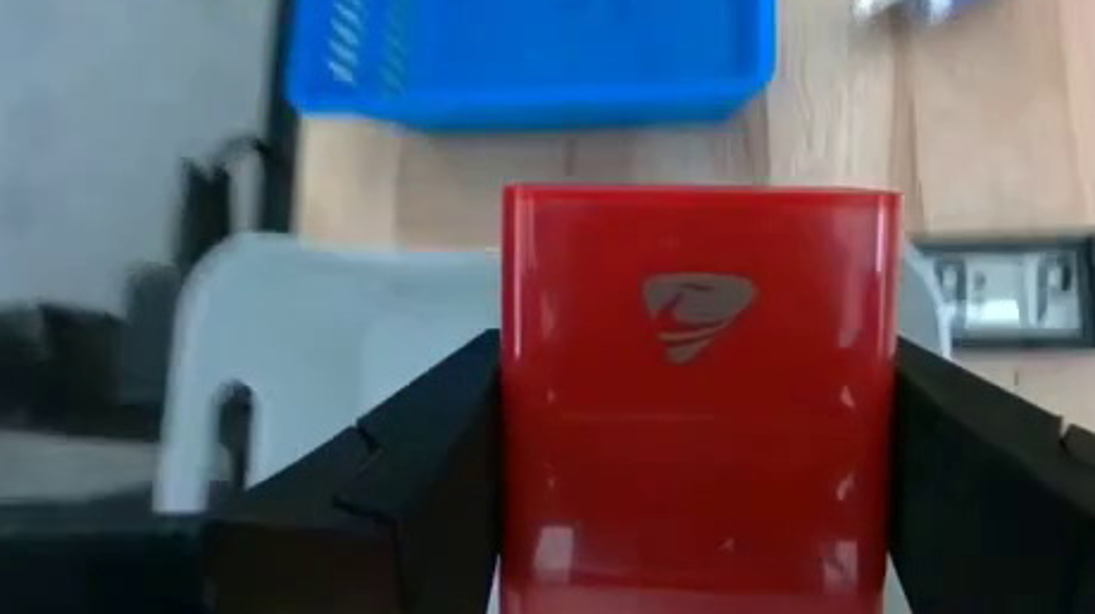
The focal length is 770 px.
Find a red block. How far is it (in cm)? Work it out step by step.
Location: (698, 374)
Endpoints: (505, 418), (889, 418)
Size in the image = 889 − 505 = 384 px
True size ≈ 4.2 cm
Distance from the camera = focal length × true size / size in the image = 770 × 4.2 / 384 = 8.4 cm
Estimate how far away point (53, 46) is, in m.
1.221
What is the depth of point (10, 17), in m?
1.261
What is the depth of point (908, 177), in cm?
24.6
